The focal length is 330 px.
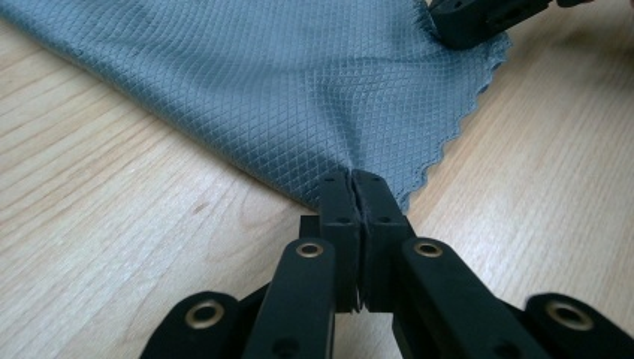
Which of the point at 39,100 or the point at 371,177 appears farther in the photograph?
the point at 39,100

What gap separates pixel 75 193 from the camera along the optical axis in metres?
0.11

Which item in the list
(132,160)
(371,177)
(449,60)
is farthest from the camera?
(449,60)

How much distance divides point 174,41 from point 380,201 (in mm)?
97

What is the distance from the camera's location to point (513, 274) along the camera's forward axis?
111 mm

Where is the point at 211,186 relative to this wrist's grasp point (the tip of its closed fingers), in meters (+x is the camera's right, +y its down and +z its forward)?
(-0.047, -0.005, 0.000)

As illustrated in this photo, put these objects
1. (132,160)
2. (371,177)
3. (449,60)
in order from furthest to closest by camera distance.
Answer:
(449,60)
(132,160)
(371,177)

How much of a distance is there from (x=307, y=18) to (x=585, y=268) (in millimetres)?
145

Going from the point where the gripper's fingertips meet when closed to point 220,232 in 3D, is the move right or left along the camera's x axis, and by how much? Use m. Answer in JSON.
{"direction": "left", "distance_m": 0.042}

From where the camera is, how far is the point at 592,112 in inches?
5.71

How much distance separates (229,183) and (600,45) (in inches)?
7.69

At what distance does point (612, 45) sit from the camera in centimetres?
16.5

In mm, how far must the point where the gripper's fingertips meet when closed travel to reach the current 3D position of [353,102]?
35

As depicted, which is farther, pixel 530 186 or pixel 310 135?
pixel 530 186

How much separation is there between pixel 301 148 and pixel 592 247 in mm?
113

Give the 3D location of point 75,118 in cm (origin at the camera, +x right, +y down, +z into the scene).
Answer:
(-9.0, -2.3, 12.0)

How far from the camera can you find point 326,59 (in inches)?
5.05

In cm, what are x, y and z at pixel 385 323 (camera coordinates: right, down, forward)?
(2.1, 4.5, 10.1)

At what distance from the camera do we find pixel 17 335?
90 mm

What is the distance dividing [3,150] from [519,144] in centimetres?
19.5

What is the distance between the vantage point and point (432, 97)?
4.92 inches

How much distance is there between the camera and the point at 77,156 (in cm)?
11.4

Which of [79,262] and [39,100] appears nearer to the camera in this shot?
[79,262]

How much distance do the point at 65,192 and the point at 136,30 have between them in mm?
63

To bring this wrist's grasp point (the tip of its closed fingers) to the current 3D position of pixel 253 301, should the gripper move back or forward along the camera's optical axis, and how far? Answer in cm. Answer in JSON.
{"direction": "back", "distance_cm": 4.9}

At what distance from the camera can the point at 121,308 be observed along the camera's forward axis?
95mm

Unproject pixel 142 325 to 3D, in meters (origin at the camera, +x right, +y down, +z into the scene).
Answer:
(-0.051, 0.043, 0.094)
